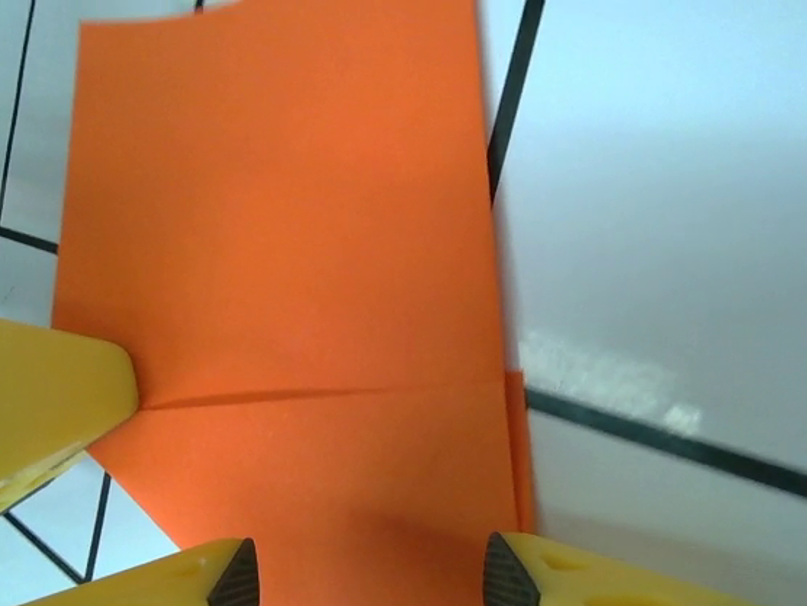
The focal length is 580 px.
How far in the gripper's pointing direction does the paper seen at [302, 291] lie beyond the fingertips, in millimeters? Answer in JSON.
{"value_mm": 54}
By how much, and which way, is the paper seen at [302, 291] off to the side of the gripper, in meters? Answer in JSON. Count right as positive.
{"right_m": -0.015}
